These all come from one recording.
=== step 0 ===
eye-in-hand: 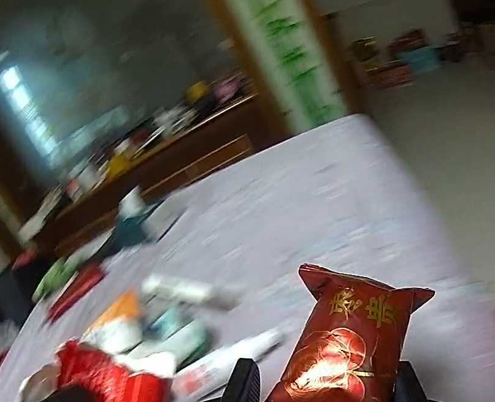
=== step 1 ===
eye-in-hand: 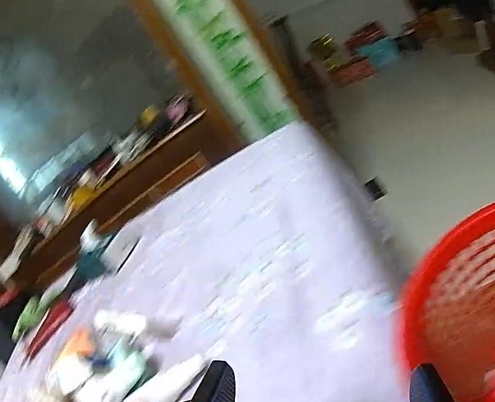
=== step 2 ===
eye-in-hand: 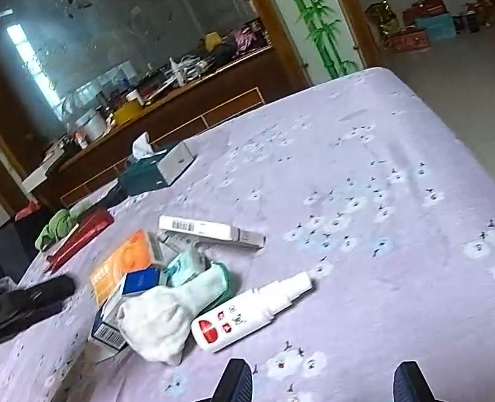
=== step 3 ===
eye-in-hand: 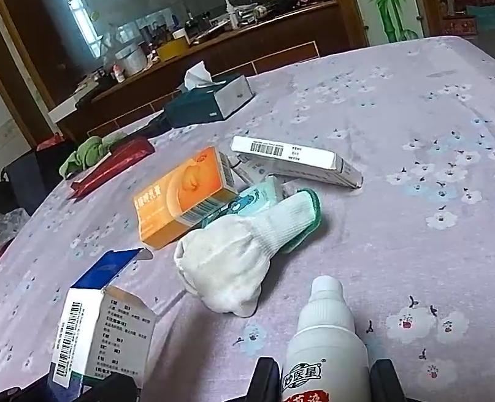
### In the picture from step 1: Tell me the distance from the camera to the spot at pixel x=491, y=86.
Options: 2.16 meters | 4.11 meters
2.16 meters

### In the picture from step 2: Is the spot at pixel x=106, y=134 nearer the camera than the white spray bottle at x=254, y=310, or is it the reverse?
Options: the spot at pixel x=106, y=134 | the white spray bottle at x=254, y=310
the white spray bottle at x=254, y=310

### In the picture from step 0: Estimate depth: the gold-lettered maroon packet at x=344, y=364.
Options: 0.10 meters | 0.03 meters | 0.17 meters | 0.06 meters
0.10 meters

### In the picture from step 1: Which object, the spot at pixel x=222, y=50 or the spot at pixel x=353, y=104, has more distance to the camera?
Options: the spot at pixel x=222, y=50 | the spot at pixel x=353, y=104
the spot at pixel x=353, y=104

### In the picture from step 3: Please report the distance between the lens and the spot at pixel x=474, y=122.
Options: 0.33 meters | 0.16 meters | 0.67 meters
0.33 meters

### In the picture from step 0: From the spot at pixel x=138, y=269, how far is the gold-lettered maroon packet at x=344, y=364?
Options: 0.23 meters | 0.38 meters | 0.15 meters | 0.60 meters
0.60 meters

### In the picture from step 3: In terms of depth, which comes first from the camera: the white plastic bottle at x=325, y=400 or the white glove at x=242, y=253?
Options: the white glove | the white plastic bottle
the white plastic bottle

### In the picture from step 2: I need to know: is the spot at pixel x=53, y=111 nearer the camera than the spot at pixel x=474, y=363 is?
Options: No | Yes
No

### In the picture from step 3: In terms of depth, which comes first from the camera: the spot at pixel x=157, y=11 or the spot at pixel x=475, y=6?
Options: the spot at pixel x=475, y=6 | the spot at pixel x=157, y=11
the spot at pixel x=157, y=11

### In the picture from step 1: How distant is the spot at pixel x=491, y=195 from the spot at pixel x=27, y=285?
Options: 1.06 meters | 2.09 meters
2.09 meters

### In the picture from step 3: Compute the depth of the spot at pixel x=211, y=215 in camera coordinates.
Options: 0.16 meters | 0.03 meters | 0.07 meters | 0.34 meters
0.34 meters

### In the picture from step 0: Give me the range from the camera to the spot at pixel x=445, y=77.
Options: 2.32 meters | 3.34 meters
3.34 meters

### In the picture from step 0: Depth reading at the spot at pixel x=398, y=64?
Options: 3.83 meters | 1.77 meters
3.83 meters

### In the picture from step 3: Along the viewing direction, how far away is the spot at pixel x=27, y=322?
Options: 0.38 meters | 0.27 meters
0.38 meters

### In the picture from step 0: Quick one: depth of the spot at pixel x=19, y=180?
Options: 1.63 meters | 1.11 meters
1.63 meters

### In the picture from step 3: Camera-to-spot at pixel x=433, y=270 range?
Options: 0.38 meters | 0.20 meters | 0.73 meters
0.20 meters

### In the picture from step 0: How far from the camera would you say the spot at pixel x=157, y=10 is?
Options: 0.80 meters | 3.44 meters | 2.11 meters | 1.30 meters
1.30 meters

